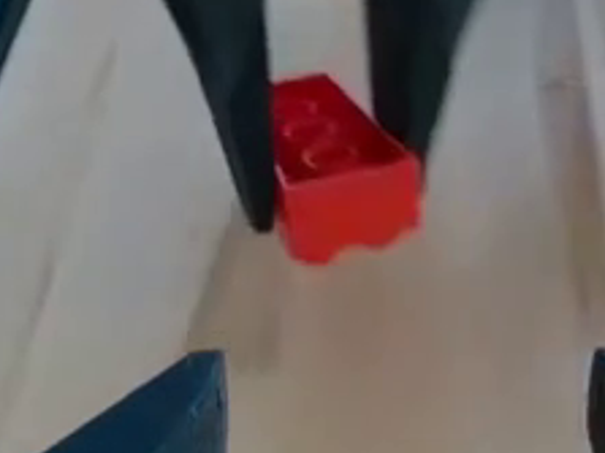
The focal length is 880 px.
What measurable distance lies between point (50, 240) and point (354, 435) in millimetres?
129

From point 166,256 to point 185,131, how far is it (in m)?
0.054

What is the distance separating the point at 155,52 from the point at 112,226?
0.274 feet

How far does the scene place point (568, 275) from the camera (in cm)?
24.2

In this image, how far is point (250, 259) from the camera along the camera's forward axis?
0.891 ft

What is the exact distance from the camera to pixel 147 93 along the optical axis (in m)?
0.330

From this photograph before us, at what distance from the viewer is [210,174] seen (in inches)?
11.70

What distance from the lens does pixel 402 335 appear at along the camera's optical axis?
0.243 m

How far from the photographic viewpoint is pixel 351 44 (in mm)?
322

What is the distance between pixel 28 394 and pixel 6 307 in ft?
0.114

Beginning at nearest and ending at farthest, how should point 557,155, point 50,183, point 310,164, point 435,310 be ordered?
point 310,164 → point 435,310 → point 557,155 → point 50,183

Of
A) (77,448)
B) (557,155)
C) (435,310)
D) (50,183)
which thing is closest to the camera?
(77,448)

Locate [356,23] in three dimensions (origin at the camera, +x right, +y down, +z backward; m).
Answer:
(0.021, -0.076, -0.329)

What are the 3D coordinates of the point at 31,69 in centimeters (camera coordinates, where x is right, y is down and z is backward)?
(-10.8, -6.3, -35.5)

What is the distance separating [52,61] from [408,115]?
0.205 meters

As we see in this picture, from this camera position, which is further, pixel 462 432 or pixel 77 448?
pixel 462 432

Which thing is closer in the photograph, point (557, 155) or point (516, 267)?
point (516, 267)

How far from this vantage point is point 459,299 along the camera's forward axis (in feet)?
0.805

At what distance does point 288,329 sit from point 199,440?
165mm

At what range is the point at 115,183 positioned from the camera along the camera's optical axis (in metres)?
0.305

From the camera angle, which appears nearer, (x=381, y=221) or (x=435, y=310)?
(x=381, y=221)

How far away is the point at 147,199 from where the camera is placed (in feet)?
0.974

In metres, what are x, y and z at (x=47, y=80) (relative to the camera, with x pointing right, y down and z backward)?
(-0.100, -0.058, -0.349)
